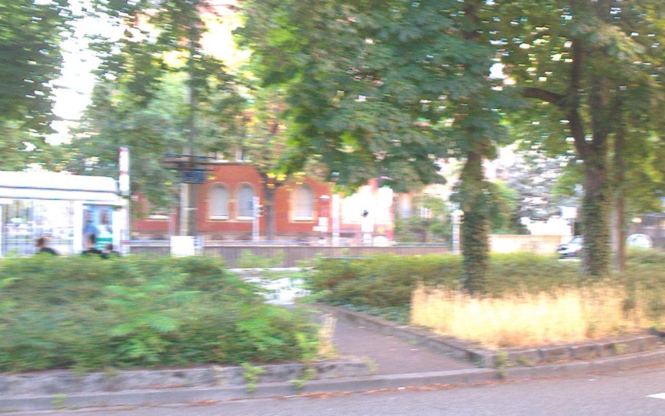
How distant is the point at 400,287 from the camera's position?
14.5 metres

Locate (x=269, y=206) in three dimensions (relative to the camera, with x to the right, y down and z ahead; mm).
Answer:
(-4292, -103, 59102)

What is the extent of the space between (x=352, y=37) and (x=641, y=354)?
17.6 feet

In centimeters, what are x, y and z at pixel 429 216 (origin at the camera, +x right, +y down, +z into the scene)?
(761, 62, 6868)

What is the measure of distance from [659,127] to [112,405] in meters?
15.8

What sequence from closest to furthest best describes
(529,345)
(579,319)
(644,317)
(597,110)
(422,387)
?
(422,387) < (529,345) < (579,319) < (644,317) < (597,110)

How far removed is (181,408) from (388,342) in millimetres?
4210

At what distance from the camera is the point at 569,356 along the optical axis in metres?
10.6

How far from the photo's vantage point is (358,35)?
11631 mm

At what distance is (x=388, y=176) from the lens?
36.1 feet

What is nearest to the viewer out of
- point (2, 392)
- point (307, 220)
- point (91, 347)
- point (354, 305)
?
point (2, 392)

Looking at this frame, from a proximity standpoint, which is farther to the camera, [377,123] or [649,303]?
[649,303]

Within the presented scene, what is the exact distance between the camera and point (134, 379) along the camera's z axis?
800cm

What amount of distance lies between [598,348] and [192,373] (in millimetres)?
5409

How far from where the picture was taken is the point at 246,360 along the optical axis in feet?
28.0

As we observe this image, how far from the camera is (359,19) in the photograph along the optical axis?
11.4m

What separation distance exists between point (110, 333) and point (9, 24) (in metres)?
7.40

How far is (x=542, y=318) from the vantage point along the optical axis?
10873mm

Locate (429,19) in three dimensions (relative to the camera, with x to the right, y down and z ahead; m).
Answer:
(1.29, -2.41, 11.70)

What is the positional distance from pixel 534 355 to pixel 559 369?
0.32 meters

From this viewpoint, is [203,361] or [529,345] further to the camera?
[529,345]

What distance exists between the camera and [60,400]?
7.53 m

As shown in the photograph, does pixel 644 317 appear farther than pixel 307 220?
No
